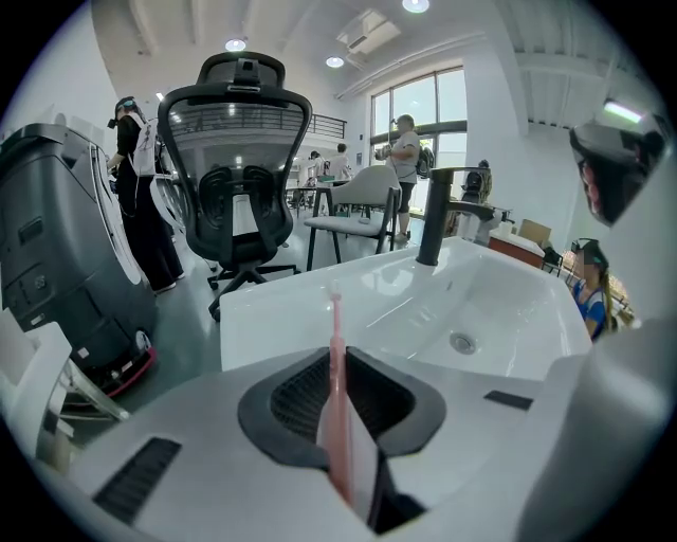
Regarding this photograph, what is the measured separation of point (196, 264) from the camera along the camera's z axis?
1252mm

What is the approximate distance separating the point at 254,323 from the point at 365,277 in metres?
0.157

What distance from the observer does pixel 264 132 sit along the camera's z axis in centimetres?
42.1

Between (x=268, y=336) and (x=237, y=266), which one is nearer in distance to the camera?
(x=268, y=336)

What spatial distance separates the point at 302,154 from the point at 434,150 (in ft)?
12.482

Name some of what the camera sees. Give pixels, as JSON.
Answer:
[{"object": "toothbrush", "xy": [336, 359]}]

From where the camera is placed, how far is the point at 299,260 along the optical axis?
142.3cm

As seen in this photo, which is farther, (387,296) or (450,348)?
(450,348)

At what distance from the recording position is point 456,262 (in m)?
0.309

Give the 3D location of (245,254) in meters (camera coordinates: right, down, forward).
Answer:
(-0.392, -0.067, 0.627)

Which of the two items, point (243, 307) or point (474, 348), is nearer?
point (243, 307)

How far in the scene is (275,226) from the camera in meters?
0.693

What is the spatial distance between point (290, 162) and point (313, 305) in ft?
2.115

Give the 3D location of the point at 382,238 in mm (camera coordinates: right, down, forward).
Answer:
(212, -150, 734)

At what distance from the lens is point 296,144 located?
1.704 feet

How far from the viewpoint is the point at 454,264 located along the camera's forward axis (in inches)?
11.84

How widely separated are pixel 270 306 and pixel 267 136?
0.604 meters

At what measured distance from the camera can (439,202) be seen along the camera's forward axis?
242 mm
